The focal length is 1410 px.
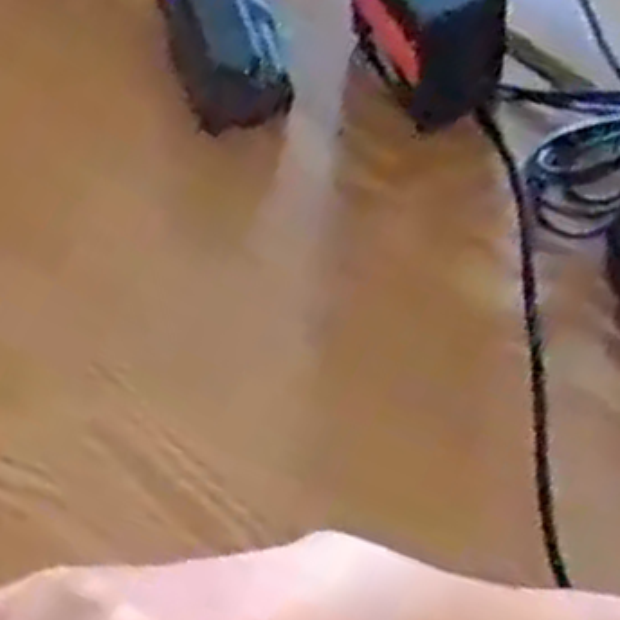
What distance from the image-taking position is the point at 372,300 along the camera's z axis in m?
0.646

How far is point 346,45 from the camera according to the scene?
0.695 metres

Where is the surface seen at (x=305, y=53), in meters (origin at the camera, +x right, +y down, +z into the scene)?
(-0.002, -0.125, 0.703)

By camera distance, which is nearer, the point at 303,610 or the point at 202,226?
the point at 303,610

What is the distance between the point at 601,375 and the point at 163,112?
252 millimetres

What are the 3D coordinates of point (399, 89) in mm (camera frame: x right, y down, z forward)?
(42, -103, 673)

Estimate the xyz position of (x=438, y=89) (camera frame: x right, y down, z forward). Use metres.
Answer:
(0.060, -0.102, 0.661)

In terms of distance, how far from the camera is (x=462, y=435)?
612 millimetres

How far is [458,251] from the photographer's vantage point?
0.648m

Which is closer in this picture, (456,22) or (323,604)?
(323,604)

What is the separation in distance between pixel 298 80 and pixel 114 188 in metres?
0.106

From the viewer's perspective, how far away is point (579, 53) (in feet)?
2.342

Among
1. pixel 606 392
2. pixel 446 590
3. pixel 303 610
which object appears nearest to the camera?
pixel 303 610

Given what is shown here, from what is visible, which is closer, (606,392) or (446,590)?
(446,590)

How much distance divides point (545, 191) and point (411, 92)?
0.080 m

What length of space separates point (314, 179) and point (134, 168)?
0.086 meters

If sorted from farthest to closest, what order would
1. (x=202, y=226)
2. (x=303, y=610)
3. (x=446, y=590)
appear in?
(x=202, y=226) > (x=446, y=590) > (x=303, y=610)

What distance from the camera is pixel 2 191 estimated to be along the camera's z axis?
672mm

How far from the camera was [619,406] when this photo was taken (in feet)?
1.982

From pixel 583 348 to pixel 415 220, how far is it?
102mm

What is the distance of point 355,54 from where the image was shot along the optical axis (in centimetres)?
69.1

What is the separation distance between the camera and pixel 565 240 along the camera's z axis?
63.5cm

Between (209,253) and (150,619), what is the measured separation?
405mm
